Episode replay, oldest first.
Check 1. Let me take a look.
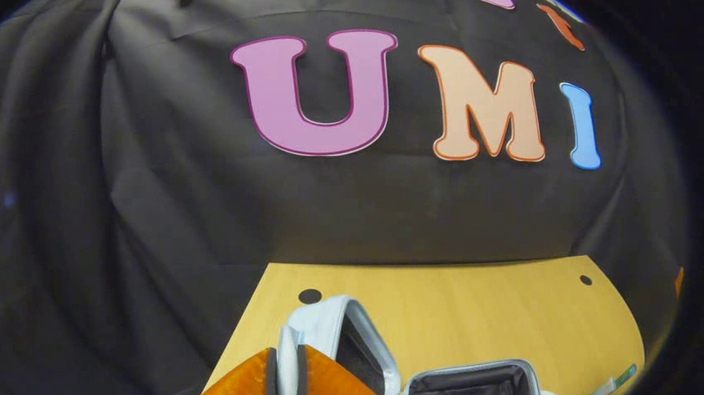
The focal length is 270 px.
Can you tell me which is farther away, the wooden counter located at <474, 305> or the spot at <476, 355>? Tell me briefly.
The wooden counter located at <474, 305>.
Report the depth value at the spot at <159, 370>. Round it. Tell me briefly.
About 48 cm.
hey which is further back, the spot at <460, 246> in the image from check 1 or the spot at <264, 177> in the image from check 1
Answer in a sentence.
The farther one is the spot at <460, 246> in the image from check 1.
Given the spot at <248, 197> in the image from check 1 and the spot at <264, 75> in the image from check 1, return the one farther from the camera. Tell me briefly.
Farther: the spot at <248, 197> in the image from check 1
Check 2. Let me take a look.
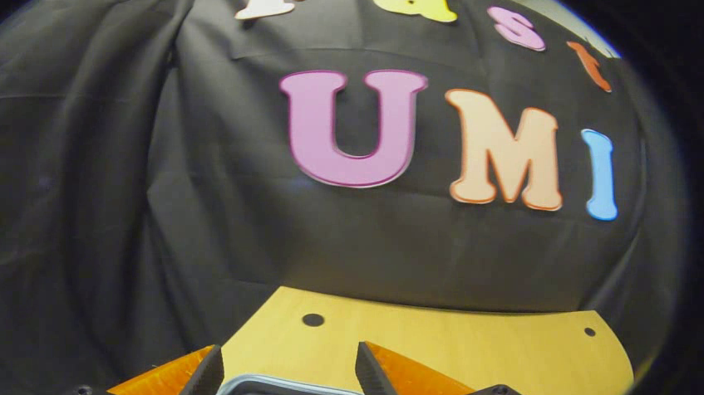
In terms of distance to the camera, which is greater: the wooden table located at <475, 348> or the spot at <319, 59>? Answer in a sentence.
That's the spot at <319, 59>.
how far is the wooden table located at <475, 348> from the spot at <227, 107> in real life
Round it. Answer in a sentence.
I'd say 86 cm.
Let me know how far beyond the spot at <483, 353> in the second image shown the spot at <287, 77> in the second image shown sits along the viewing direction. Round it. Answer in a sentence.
My estimate is 13 cm.
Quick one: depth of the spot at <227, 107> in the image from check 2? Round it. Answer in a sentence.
It's 58 cm away.
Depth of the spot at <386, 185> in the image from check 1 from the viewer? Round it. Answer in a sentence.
It's roughly 59 cm from the lens.
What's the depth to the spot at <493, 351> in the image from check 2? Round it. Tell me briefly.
Depth: 43 cm.
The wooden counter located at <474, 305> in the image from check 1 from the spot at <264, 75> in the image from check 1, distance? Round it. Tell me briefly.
Estimated: 71 cm.
